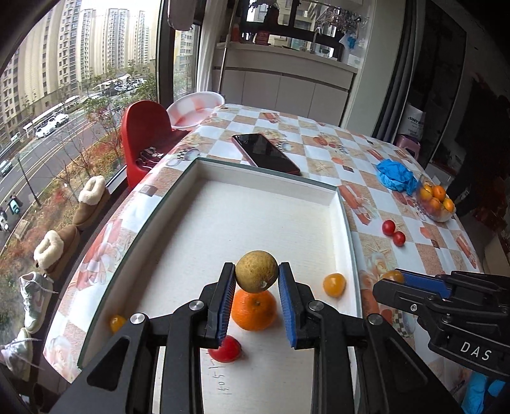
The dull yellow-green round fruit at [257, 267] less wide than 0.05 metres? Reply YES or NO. YES.
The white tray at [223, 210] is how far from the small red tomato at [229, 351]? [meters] ~0.168 metres.
